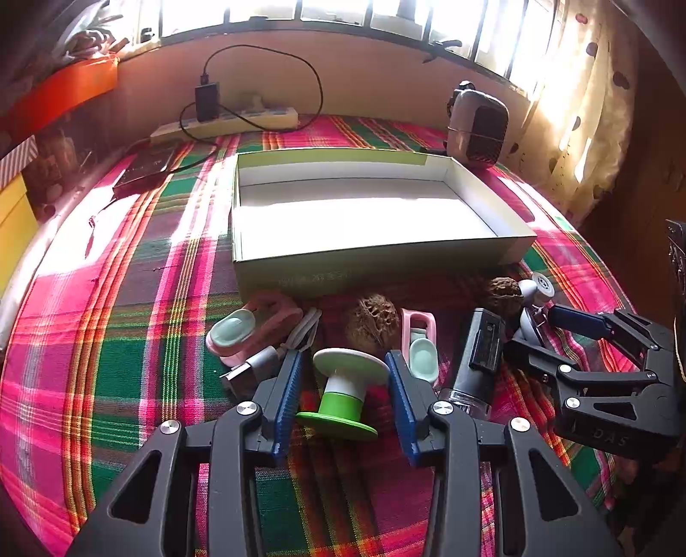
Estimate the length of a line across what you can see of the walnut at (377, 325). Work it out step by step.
Actual size ≈ 2.7 cm
Edge pixels: (346, 318), (398, 330)
Apparent size = √((398 - 346)² + (330 - 318)²) = 53 px
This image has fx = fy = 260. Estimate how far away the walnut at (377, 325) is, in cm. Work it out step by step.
Distance = focal length × actual size / apparent size = 260 × 2.7 / 53 = 13.2 cm
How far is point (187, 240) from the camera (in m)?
0.174
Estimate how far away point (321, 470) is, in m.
0.095
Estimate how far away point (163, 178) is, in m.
0.231
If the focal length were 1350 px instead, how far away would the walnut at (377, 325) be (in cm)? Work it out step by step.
Distance = focal length × actual size / apparent size = 1350 × 2.7 / 53 = 68.8 cm
